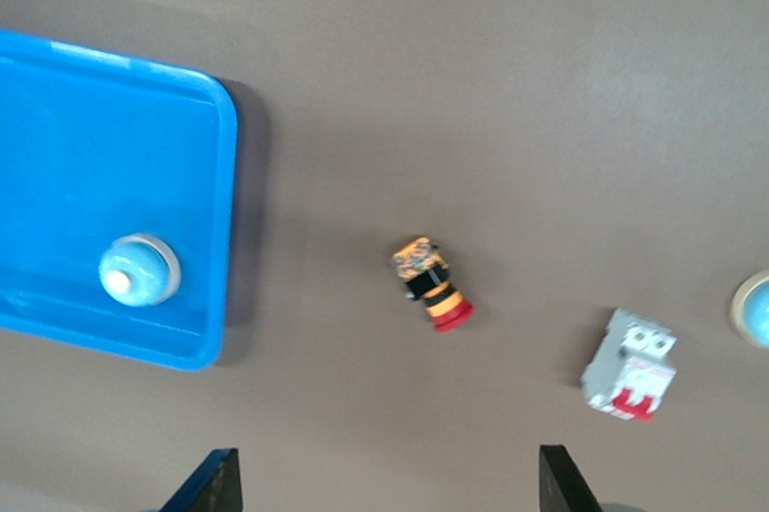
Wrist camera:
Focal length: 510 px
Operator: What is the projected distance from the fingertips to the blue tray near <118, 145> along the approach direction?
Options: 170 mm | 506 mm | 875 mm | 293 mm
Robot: 293 mm
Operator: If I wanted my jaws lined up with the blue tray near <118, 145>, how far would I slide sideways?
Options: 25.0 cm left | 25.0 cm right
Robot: 25.0 cm left
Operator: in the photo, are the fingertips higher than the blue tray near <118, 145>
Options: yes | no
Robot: no
